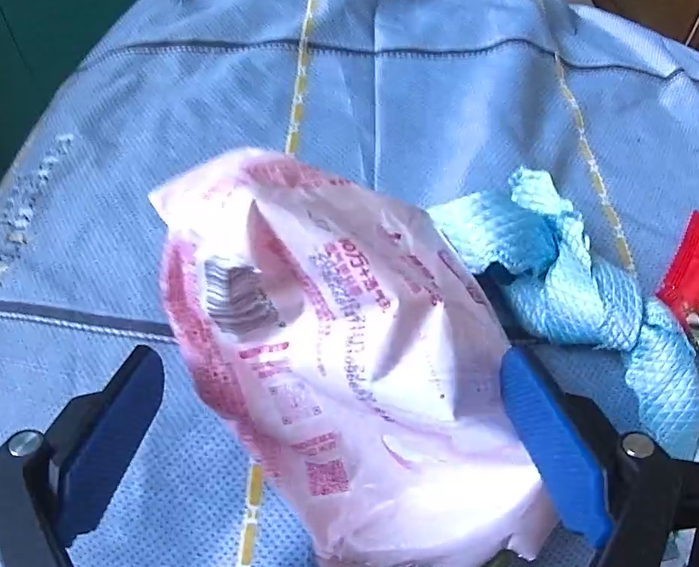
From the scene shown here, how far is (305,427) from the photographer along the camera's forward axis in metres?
0.111

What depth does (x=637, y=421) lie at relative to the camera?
0.147 metres

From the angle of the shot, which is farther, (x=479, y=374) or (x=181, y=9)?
(x=181, y=9)

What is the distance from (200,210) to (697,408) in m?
0.170

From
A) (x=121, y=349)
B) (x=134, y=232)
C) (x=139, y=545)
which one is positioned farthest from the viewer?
(x=134, y=232)

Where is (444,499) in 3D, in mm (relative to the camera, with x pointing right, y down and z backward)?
(24, 54, -105)

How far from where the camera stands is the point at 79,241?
173 millimetres

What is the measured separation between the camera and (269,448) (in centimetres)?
11.4

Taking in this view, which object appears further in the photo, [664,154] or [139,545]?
[664,154]

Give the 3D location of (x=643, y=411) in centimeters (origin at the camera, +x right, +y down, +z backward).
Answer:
(10.4, 4.9, -13.6)

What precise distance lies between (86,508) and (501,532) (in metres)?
0.091

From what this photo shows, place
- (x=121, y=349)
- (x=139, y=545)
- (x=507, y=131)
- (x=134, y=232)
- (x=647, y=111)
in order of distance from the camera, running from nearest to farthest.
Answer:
(x=139, y=545) → (x=121, y=349) → (x=134, y=232) → (x=507, y=131) → (x=647, y=111)

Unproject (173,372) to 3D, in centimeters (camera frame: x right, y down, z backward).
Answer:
(-6.1, 3.2, -15.1)

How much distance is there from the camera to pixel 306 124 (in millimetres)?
207

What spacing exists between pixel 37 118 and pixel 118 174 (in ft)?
1.870

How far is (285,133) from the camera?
0.204 meters

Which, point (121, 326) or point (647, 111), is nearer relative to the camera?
point (121, 326)

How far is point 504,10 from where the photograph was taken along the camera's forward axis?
243mm

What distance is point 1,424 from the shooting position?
13.4 centimetres

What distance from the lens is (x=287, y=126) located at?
206mm

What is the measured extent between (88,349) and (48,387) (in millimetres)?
23

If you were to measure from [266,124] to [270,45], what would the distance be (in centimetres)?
6.0

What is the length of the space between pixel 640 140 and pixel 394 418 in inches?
8.77
